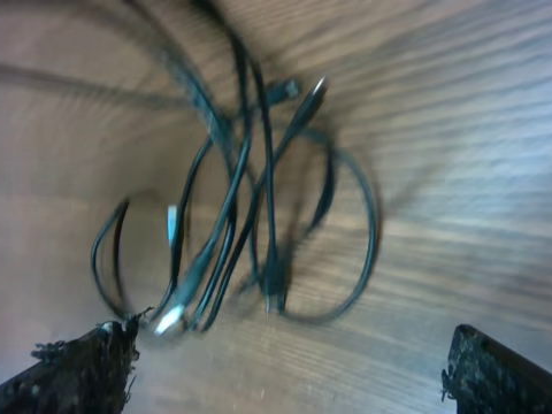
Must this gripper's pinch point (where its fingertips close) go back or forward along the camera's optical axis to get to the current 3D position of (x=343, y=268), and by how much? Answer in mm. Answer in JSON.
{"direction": "forward", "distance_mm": 133}

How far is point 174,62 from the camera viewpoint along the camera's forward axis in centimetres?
32.3

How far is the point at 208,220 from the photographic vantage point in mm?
299

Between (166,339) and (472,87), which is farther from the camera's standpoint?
(166,339)

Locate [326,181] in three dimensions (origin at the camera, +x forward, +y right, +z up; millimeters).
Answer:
(234, 32, 16)

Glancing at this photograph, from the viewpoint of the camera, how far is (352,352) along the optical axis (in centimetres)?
22.4

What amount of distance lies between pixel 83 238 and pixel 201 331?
0.20m

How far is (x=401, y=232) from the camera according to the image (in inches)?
8.07

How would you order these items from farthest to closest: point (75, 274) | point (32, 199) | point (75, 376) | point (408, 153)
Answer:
1. point (32, 199)
2. point (75, 274)
3. point (408, 153)
4. point (75, 376)

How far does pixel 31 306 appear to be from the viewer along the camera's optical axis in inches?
20.13

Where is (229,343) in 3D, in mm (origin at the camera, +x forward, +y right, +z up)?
(288, -35, -104)

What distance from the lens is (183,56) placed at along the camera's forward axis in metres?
0.32

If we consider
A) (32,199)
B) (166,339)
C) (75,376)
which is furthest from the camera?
(32,199)

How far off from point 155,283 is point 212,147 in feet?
0.45

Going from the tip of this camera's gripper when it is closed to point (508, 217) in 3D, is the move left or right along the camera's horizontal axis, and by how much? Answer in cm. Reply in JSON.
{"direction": "right", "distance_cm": 10.7}

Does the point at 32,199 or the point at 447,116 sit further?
the point at 32,199

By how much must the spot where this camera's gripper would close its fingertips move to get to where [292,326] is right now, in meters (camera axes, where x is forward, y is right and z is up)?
(0.156, 0.007, -0.046)

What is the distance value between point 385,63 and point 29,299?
1.764 ft

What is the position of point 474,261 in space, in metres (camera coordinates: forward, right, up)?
(0.183, 0.100, -0.028)

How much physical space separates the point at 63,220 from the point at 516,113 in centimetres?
46.3

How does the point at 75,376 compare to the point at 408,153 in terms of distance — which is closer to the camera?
the point at 75,376

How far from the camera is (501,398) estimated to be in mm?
72

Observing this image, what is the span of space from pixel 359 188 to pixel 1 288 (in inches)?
23.42

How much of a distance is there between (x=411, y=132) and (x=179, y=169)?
19.6 cm

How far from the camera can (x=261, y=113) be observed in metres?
0.27

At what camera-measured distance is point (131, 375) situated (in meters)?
0.37

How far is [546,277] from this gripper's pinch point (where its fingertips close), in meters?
0.14
